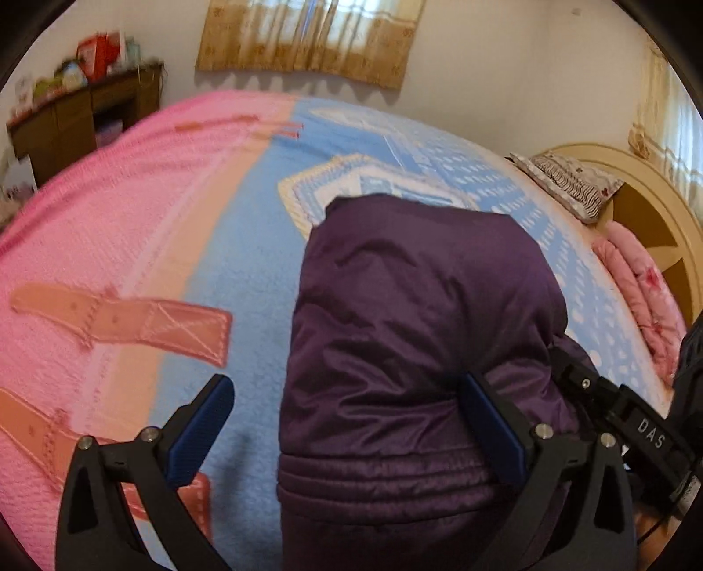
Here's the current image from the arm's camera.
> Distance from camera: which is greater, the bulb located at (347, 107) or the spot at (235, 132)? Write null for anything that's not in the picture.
null
